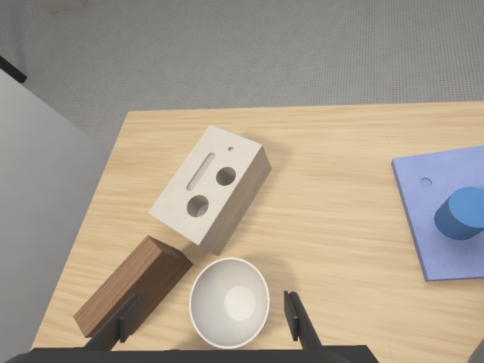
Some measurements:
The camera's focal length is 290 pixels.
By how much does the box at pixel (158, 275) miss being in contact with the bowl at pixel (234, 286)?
approximately 36 mm
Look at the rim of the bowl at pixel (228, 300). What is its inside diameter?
approximately 87 mm
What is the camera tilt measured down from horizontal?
approximately 60°
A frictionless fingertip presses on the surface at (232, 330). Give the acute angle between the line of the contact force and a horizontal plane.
approximately 38°
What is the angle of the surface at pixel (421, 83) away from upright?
approximately 90°
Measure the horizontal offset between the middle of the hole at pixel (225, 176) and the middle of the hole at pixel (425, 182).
approximately 232 mm
